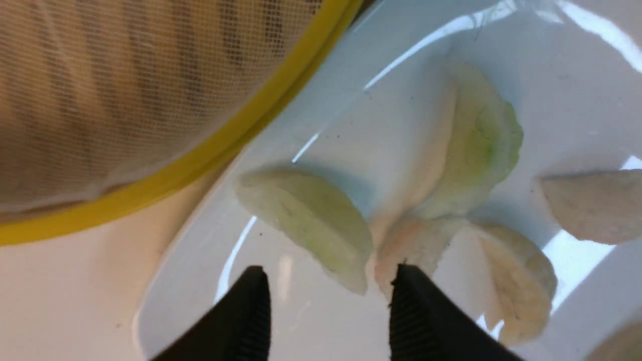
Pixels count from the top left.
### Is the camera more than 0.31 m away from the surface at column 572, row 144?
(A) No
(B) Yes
(A) No

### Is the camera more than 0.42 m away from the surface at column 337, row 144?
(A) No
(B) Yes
(A) No

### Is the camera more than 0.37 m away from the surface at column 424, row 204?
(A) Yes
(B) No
(B) No

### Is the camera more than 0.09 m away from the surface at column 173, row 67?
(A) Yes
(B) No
(A) Yes

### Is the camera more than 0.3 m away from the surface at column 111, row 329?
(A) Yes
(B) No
(B) No

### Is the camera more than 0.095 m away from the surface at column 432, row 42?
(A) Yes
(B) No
(A) Yes

